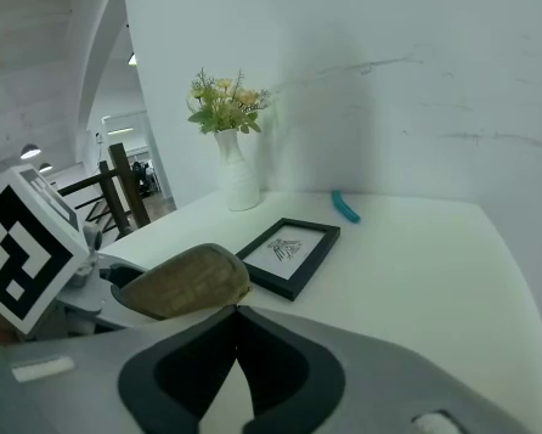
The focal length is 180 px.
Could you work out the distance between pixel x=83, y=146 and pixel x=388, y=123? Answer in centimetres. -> Looks like 506.7 centimetres.
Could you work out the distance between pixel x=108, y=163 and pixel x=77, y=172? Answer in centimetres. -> Looks like 191.0 centimetres.
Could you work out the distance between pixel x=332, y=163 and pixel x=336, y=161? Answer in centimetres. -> Looks like 1.1 centimetres.
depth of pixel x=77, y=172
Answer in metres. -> Estimated at 2.953 metres.
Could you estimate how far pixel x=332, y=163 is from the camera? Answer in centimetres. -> Approximately 44.0 centimetres.
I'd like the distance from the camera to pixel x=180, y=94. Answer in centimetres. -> Around 59.7 centimetres.
